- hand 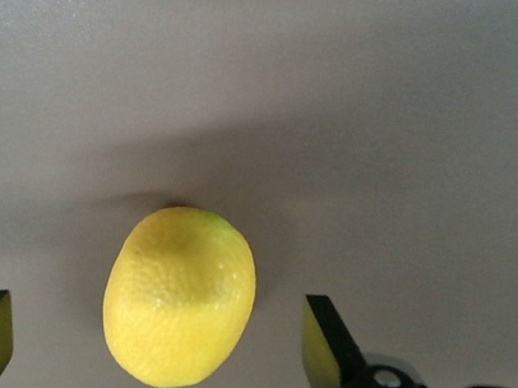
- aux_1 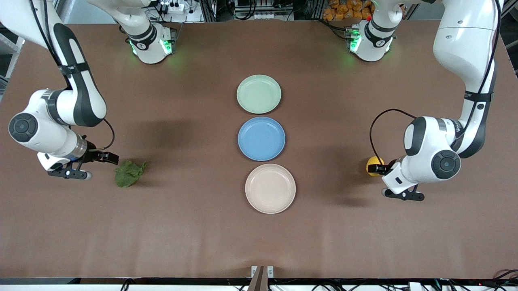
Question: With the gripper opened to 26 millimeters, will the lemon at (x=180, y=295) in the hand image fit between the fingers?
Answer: no

